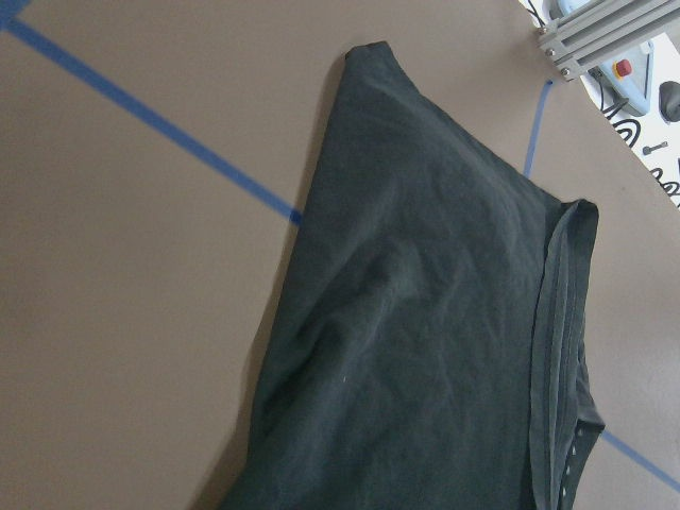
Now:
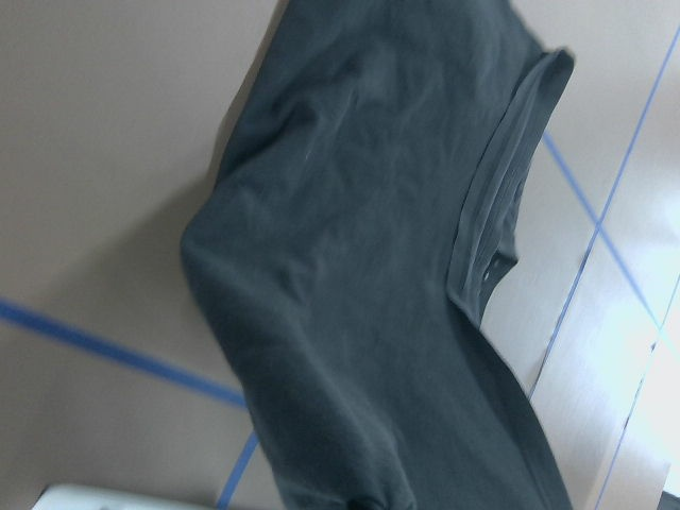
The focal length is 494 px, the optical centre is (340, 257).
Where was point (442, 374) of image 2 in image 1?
out of view
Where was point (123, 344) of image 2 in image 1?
out of view
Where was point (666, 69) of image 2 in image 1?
out of view
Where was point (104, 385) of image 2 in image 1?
out of view
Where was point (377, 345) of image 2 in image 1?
out of view
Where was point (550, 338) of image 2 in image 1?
out of view
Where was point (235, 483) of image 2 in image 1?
out of view
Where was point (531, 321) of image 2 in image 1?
out of view
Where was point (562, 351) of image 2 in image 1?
out of view
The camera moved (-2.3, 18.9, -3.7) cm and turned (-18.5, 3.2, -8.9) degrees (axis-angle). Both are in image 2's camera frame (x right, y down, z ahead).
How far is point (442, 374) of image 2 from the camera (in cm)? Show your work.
In image 1: out of view, so can't triangulate
Estimated depth ≈ 47.8 cm
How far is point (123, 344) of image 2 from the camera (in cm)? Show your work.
In image 1: out of view, so can't triangulate
Estimated depth ≈ 31.0 cm
